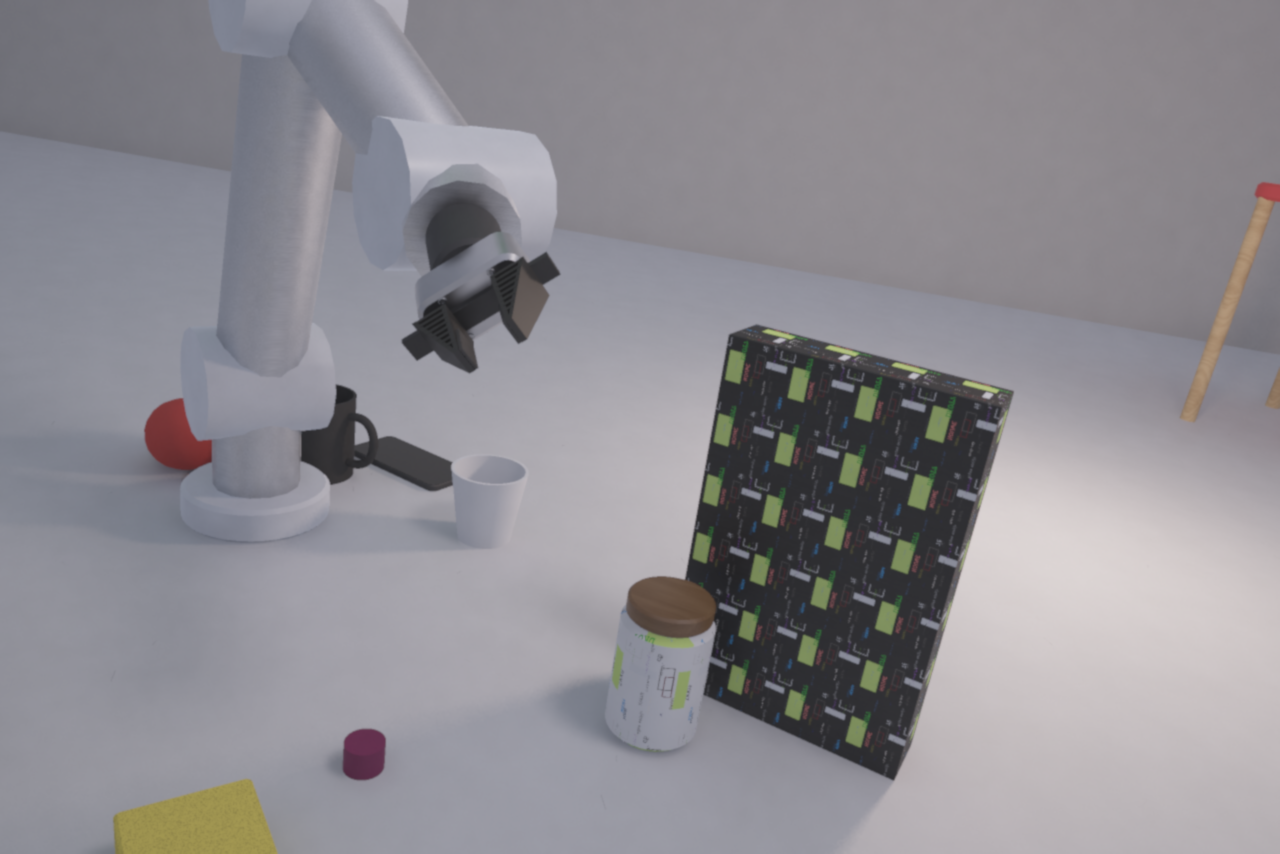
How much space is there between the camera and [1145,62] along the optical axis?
8.432 feet

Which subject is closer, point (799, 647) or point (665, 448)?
point (799, 647)

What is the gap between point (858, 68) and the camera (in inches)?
106.71

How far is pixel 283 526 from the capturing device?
0.91 m

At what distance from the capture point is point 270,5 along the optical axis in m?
0.65

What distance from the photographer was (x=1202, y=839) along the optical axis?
0.70 meters

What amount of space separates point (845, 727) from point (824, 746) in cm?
2.7

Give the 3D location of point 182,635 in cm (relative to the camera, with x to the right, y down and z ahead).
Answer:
(-36.5, 16.6, 75.1)

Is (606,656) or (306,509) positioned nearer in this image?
(606,656)

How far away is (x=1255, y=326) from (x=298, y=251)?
282.8 cm

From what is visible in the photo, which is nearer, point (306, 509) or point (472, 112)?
point (306, 509)

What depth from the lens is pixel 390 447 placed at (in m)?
1.15

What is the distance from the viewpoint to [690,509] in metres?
1.12

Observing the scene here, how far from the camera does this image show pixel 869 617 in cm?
68.6

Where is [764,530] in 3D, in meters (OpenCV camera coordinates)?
(0.094, 0.078, 0.712)

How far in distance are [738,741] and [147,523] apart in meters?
0.60

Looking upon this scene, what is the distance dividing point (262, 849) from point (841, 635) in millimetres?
409
